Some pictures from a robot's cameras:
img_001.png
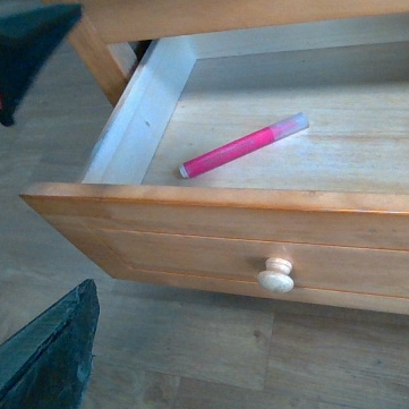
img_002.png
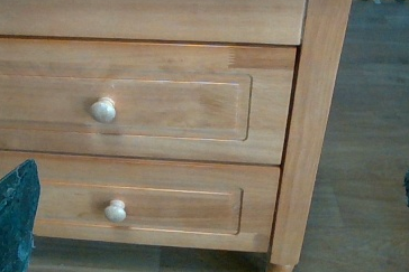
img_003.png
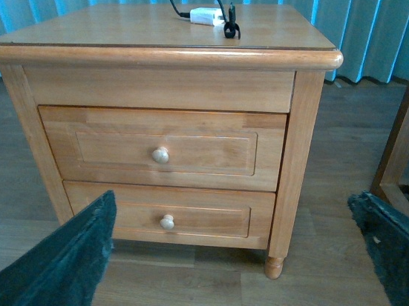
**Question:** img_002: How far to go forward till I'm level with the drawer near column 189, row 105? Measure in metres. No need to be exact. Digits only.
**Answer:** 0.30

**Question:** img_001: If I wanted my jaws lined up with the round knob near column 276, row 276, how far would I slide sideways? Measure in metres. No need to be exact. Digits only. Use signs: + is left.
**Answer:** -0.02

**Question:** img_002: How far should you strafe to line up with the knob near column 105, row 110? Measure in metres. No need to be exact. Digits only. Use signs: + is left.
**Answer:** 0.08

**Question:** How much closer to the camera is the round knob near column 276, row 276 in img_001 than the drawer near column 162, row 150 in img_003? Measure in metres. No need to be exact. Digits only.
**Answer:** 0.14

